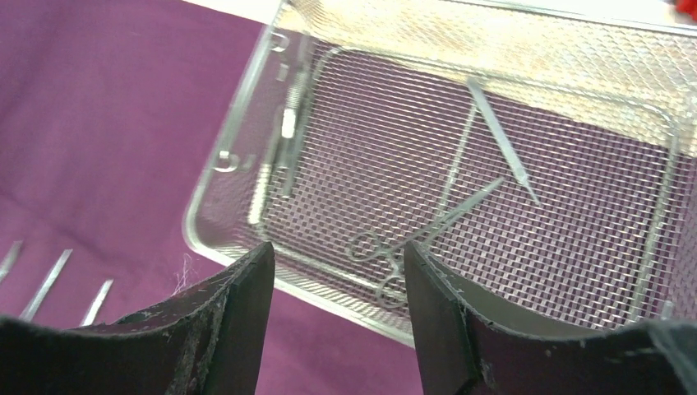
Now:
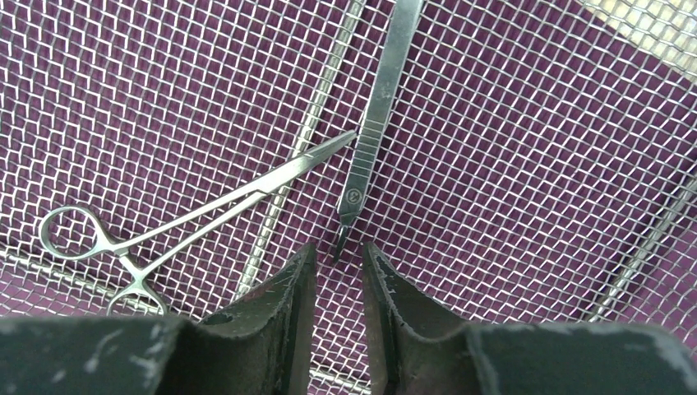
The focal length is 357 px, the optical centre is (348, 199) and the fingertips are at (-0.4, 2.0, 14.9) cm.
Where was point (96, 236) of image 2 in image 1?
[375, 248]
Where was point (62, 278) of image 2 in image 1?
[353, 279]
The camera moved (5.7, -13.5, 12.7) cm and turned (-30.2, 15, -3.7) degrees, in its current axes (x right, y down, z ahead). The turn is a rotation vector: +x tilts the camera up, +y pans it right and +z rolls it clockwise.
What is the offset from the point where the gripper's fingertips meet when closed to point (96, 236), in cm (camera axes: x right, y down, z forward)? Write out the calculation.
In image 1: (375, 248)
Lens distortion: small
Without the rotation = (375, 248) rotated by (30.2, -15, 3.7) degrees = (280, 49)
Disparity in y = 49 - 236 = -187 px
Pixels from centre = 49 - 199 = -150 px
Depth = (focal length * move down - pixels from centre * move ahead) / disparity = (357 * (-13.5) - (-150) * 12.7) / (-187) = (-4819.5 - (-1905)) / (-187) = -2914.5 / (-187) = 15.6 cm
Right of the camera: about -11.2 cm
Down from the camera: about 1.6 cm
Offset = (right, down, depth) - fingertips = (-11.2, 1.6, 15.6) - (-0.4, 2.0, 14.9) = (-10.8, -0.4, 0.7) cm
Would the fingertips close on that exact spot? no
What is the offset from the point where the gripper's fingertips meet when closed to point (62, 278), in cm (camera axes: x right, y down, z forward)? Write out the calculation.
In image 1: (353, 279)
Lens distortion: small
Without the rotation = (353, 279) rotated by (30.2, -15, 3.7) degrees = (255, 81)
Disparity in y = 81 - 278 = -197 px
Pixels from centre = 81 - 199 = -118 px
Depth = (focal length * move down - pixels from centre * move ahead) / disparity = (357 * (-13.5) - (-118) * 12.7) / (-197) = (-4819.5 - (-1498.6)) / (-197) = -3320.9 / (-197) = 16.9 cm
Right of the camera: about -13.8 cm
Down from the camera: about 3.8 cm
Offset = (right, down, depth) - fingertips = (-13.8, 3.8, 16.9) - (-0.4, 2.0, 14.9) = (-13.4, 1.8, 2.0) cm
Would the fingertips close on that exact spot? no
